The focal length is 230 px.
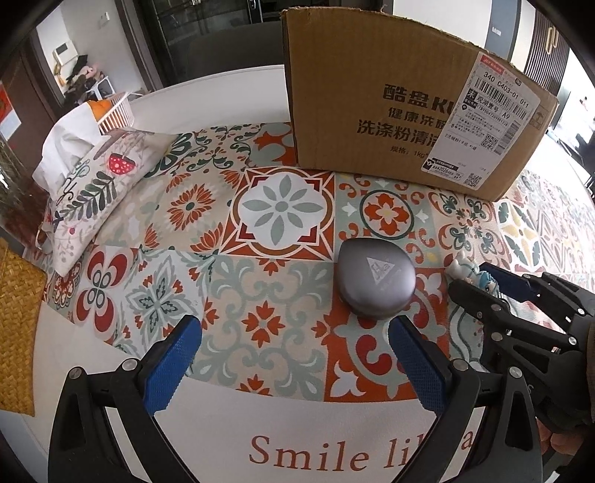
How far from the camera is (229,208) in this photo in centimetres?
19.9

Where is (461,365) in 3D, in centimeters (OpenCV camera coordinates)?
(6.3, 4.3, 6.1)

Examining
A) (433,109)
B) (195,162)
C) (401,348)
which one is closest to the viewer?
(401,348)

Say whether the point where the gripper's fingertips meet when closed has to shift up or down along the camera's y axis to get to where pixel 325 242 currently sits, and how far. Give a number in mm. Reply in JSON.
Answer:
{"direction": "up", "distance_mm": 43}

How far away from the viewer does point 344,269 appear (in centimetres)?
14.2

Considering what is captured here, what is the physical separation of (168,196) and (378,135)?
0.715 feet

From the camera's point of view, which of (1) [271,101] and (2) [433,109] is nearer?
(2) [433,109]

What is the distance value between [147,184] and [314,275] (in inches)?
9.29

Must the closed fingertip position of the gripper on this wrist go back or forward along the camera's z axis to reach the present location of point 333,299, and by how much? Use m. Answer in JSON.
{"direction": "forward", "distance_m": 0.028}

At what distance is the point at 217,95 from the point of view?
1.110 feet

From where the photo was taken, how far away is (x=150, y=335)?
0.153 metres

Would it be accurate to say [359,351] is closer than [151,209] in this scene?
Yes

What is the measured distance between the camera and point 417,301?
0.495ft

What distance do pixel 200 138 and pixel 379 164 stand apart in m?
0.234

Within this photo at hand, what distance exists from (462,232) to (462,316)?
0.080 m

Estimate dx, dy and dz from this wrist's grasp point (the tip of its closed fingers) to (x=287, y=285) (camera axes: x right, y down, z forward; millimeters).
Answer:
(-5, -11, 35)

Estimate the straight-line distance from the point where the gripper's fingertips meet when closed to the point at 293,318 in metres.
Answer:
0.026

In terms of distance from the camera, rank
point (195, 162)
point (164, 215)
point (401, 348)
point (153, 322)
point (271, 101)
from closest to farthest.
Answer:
point (401, 348) → point (153, 322) → point (164, 215) → point (195, 162) → point (271, 101)

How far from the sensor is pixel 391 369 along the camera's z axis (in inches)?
5.18

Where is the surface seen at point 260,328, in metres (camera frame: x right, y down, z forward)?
(-0.024, 0.053, 0.153)

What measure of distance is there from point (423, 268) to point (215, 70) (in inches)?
26.15

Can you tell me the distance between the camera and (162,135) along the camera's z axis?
0.233 m

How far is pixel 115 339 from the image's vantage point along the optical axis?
151 mm

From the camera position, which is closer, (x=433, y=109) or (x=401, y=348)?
(x=401, y=348)

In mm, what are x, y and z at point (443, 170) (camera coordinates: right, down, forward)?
(139, -77, 171)

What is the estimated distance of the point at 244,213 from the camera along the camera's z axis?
19.8 cm

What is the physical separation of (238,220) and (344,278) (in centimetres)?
10.7
